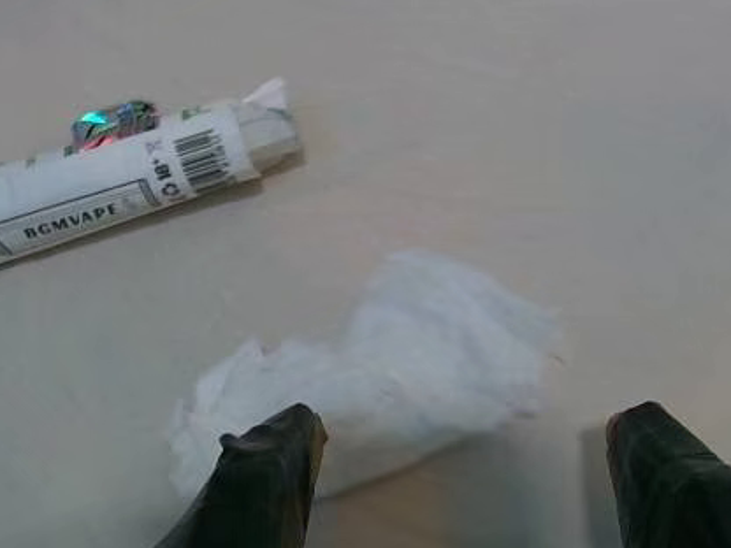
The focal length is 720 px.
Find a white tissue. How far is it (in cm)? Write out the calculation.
Pixel: (438, 357)
Edges: (173, 456), (531, 305)
Span in pixels = √((531 - 173)² + (456 - 305)²) = 389 px
Real span ≈ 6.7 cm
Depth = focal length × real span / span in pixels = 720 × 6.7 / 389 = 12.4 cm
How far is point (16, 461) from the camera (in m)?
0.134
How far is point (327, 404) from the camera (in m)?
0.115
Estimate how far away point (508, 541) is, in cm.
10.8
